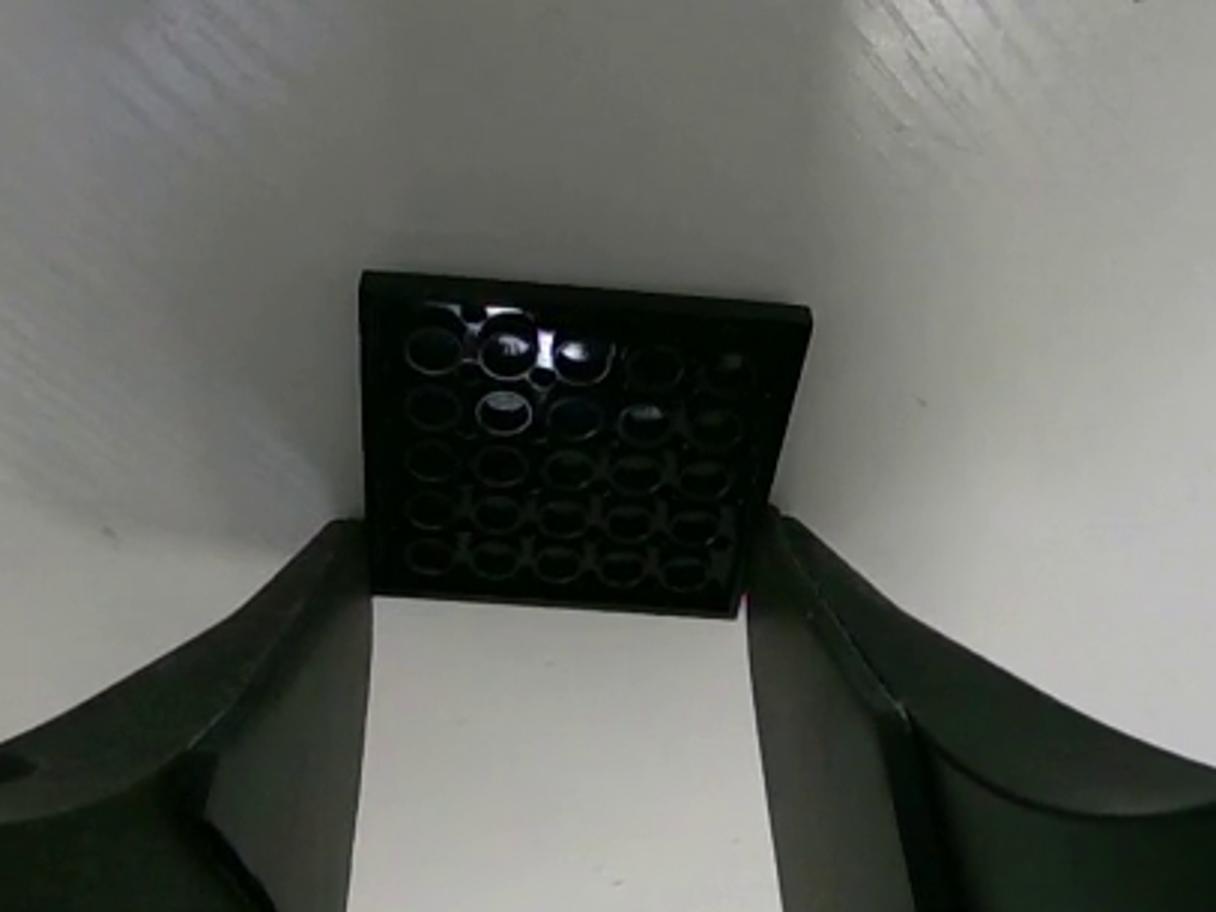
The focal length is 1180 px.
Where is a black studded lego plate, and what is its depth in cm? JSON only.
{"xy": [572, 444], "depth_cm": 13.5}
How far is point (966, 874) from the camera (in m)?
0.067
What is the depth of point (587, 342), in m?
0.127
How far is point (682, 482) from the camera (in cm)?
13.7
